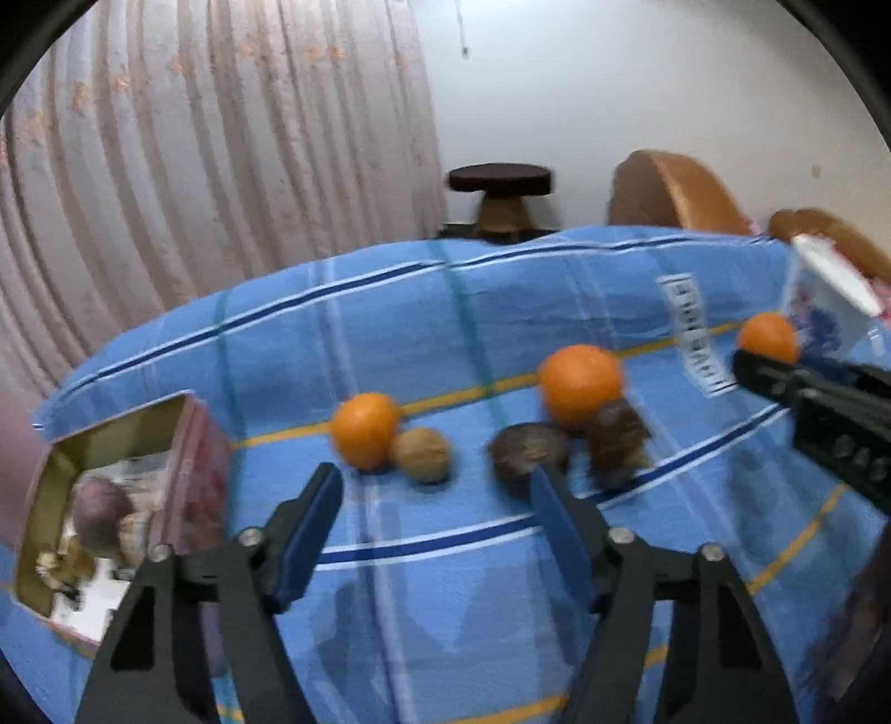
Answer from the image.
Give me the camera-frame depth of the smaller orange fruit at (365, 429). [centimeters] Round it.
That's 15 centimeters.

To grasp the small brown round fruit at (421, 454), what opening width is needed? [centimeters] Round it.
The small brown round fruit at (421, 454): about 3 centimeters.

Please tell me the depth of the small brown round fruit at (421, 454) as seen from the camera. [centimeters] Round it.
The depth is 15 centimeters.

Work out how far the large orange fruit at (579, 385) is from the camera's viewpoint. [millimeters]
Estimated at 151 millimeters.

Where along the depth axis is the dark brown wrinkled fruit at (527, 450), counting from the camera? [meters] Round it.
Depth: 0.14 meters.

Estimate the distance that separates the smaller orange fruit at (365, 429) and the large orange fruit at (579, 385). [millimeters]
approx 102 millimeters

